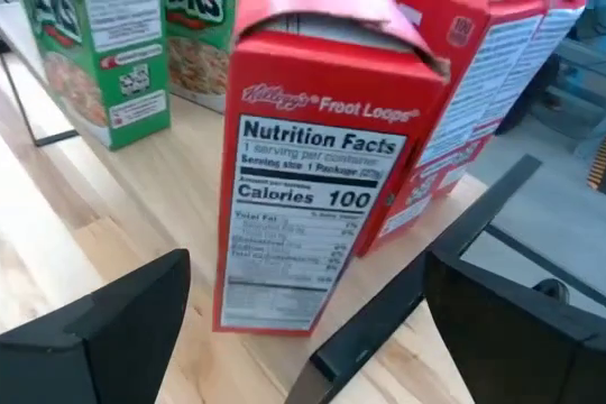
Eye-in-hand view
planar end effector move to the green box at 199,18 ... left by 0.057 m, up by 0.085 m
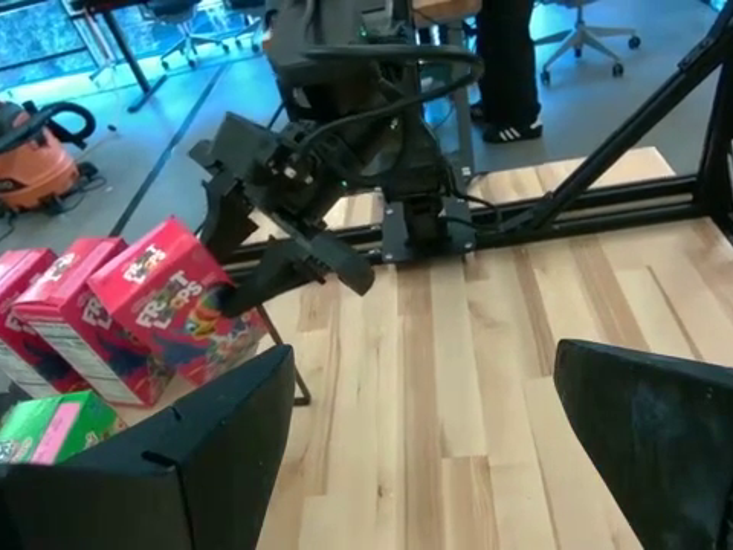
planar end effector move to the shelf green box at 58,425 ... left by 0.166 m, down by 0.093 m
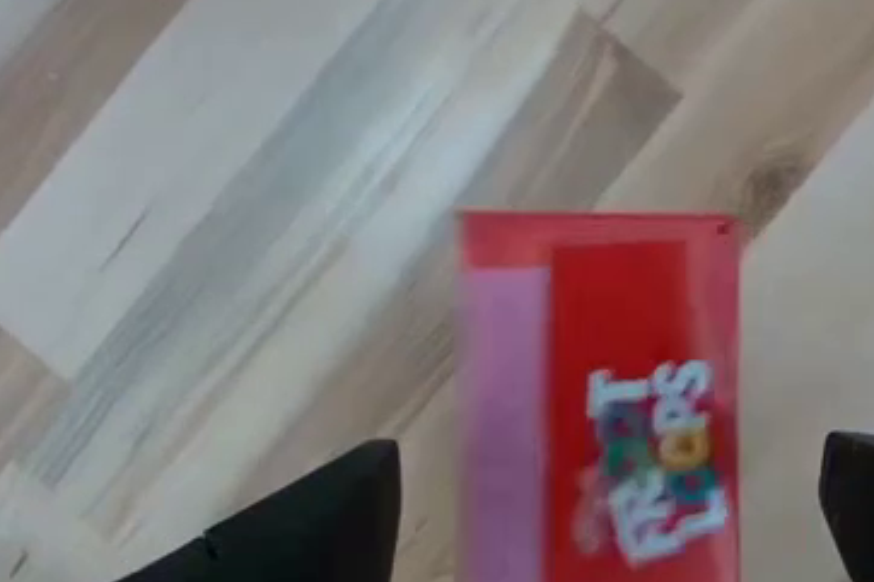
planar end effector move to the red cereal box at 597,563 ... left by 0.001 m, down by 0.015 m
